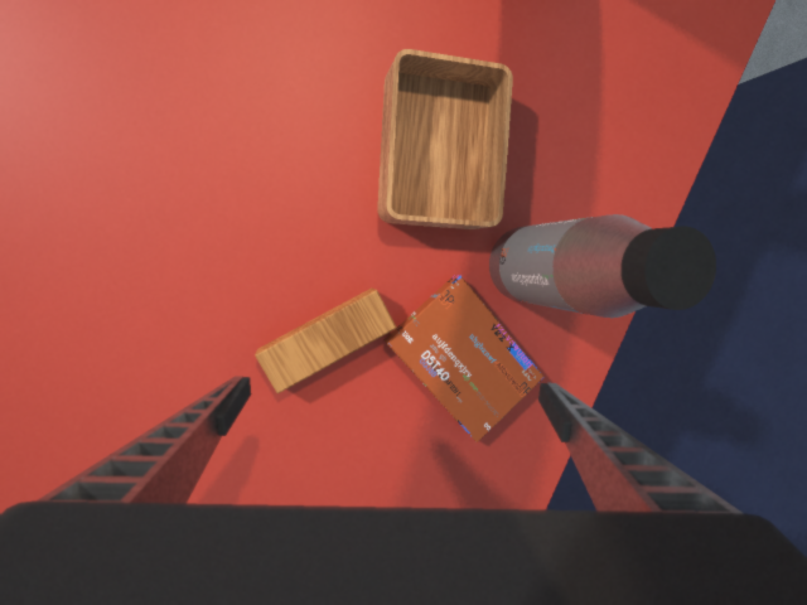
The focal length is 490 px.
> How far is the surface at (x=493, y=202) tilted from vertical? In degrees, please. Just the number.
1
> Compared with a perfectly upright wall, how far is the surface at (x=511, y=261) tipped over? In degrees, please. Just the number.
0
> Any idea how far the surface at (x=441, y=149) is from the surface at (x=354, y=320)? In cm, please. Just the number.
11
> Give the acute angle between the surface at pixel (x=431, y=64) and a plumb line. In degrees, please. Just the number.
0
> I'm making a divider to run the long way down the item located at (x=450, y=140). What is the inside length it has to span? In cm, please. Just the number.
8
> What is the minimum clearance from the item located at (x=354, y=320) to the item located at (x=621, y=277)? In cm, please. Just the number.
7
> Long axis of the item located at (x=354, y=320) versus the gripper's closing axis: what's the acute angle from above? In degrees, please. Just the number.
29
